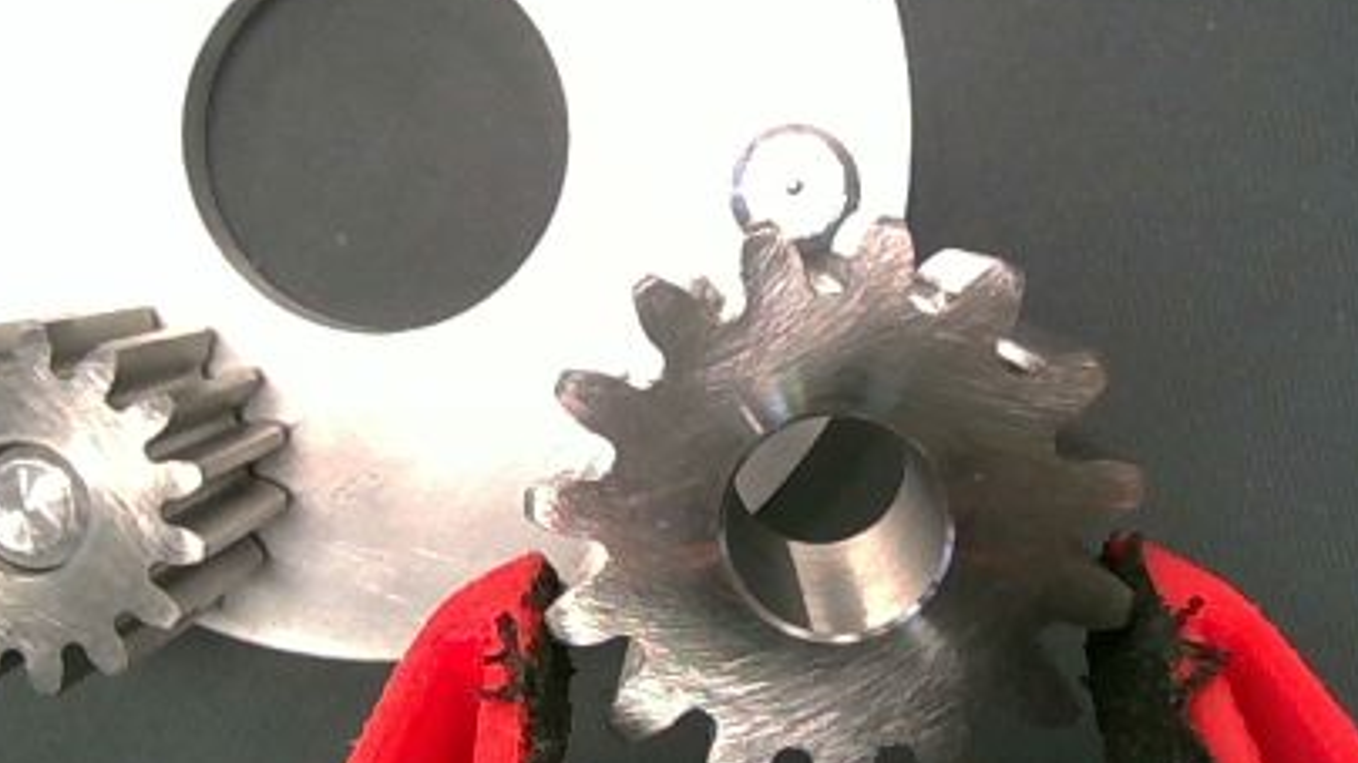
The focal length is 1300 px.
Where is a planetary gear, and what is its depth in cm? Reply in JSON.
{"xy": [845, 643], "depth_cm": 8.5}
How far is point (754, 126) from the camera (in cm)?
16.2
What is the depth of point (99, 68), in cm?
16.4
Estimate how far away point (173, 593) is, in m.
0.141
